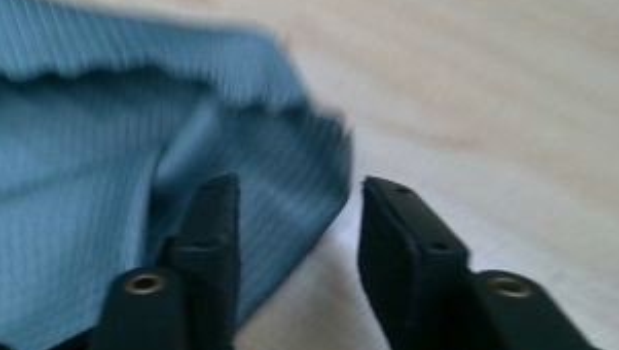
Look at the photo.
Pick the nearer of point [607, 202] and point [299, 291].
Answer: Point [299, 291].
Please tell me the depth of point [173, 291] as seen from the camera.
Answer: 0.065 m.
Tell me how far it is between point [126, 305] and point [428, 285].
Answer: 0.047 m.
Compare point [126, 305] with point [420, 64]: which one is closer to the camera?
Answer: Point [126, 305].
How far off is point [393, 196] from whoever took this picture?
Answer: 0.092 m.
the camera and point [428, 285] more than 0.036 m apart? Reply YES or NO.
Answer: YES.
